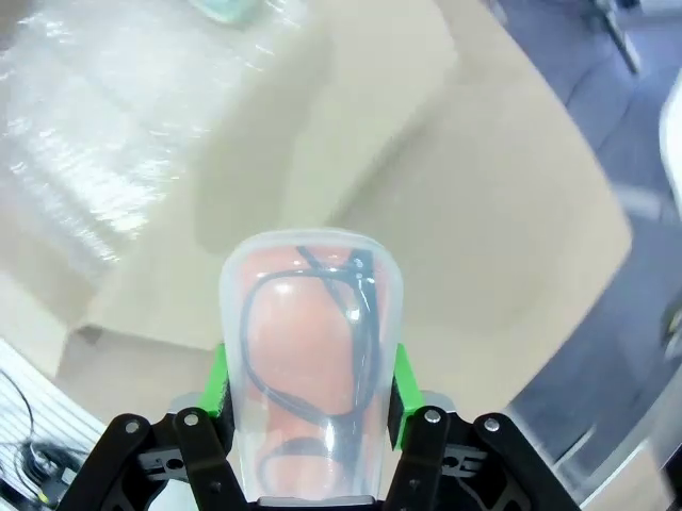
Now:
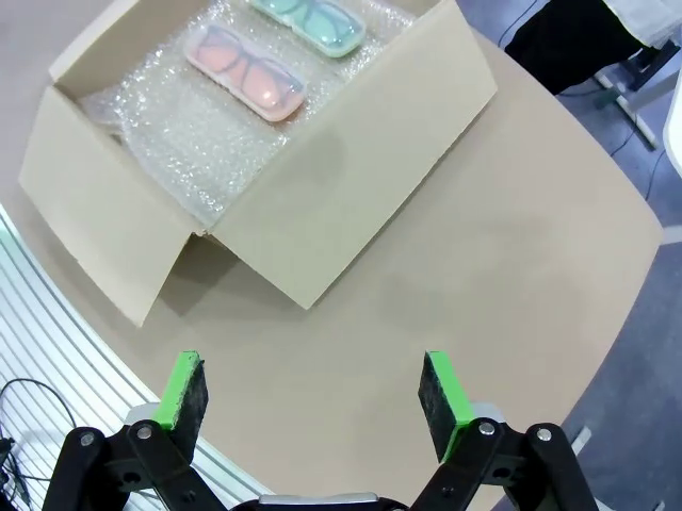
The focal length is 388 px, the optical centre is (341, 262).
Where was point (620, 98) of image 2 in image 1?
[610, 14]
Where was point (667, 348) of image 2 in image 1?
[618, 276]
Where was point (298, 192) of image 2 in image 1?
[172, 257]
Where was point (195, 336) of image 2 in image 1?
[106, 363]
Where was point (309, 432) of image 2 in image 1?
hidden
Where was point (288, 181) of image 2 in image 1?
[156, 251]
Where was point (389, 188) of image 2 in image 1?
[292, 220]
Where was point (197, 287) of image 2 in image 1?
hidden
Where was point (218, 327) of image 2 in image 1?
[125, 355]
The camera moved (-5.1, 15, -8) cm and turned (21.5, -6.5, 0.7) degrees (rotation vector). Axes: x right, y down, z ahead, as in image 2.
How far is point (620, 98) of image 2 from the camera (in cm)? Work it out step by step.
In image 1: (610, 14)
Lens distortion: too large to triangulate
Depth ≈ 131.6 cm
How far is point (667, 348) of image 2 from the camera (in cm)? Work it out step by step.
In image 1: (618, 276)
Lens distortion: too large to triangulate
Depth ≈ 119.5 cm
